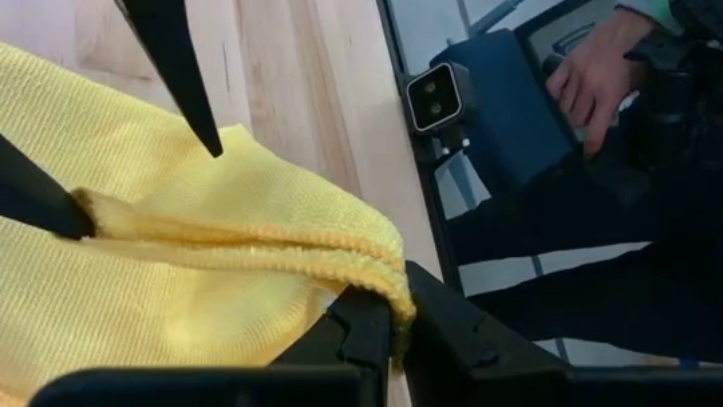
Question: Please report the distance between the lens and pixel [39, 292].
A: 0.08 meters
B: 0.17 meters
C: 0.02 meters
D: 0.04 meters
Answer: B

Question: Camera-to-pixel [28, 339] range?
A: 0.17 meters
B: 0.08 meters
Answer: A

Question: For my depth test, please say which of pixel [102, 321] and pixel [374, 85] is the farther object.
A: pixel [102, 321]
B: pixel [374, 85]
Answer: B

